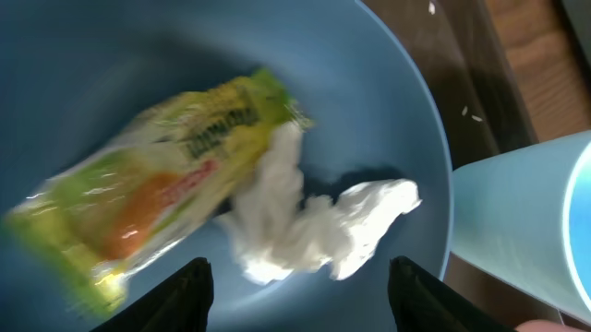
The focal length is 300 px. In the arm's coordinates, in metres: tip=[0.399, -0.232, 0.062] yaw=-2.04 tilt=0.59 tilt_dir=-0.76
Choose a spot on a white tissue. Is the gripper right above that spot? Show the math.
White tissue: at (288, 240)
Going straight down, the gripper lands at: (279, 252)
Gap right in the image ≈ 0.004 m
Gap up in the image ≈ 0.005 m
Image right, in the arm's axes = (cos(yaw), sin(yaw)) = (cos(-2.04), sin(-2.04)) = (-0.452, -0.892)
Image up, in the arm's axes = (-sin(yaw), cos(yaw)) = (0.892, -0.452)
Move = gap right · image right + gap up · image up = 0.004 · (-0.452, -0.892) + 0.005 · (0.892, -0.452) = (0.003, -0.006) m
Target = tip + move = (0.399, -0.232) + (0.003, -0.006) = (0.402, -0.238) m
Distance to move = √(0.003² + (-0.006)²) = 0.007 m
Lined up (within 0.02 m)? 0.007 < 0.02, so yes
